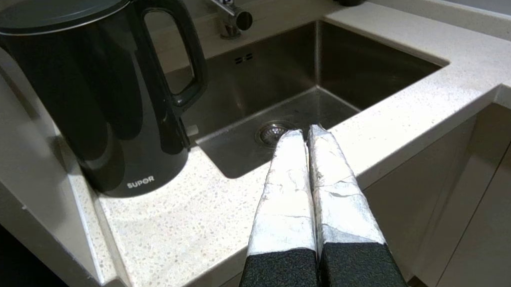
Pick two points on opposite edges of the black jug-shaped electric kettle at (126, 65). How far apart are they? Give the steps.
True size ≈ 19.3 cm
Edges: (53, 119), (191, 18)
Apparent size = √((191 - 53)² + (119 - 18)²) = 171 px
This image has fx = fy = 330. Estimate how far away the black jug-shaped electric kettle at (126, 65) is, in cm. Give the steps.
Distance = focal length · true size / apparent size = 330 · 19.3 / 171 = 37.2 cm
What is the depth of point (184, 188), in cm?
43.8
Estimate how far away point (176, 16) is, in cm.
37.6
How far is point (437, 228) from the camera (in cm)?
91.3
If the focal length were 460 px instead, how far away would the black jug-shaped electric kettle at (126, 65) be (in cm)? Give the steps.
Distance = focal length · true size / apparent size = 460 · 19.3 / 171 = 51.9 cm
